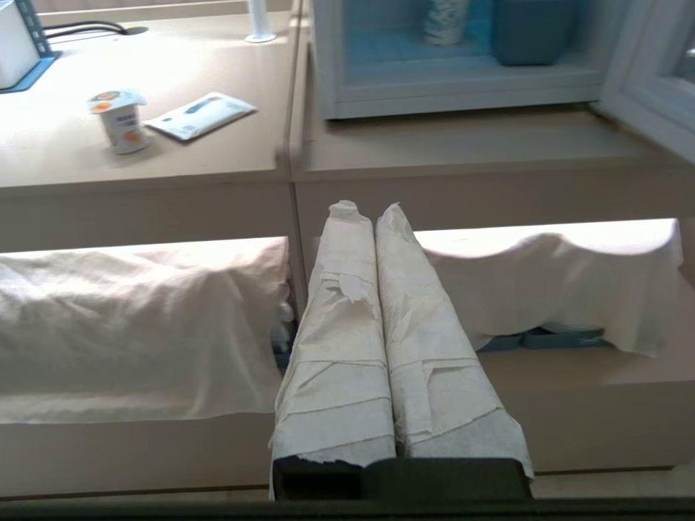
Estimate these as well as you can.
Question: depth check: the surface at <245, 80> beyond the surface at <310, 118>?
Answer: yes

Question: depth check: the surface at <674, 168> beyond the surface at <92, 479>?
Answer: no

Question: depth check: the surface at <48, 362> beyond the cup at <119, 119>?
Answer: yes

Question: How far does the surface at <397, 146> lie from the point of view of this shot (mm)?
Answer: 567 millimetres

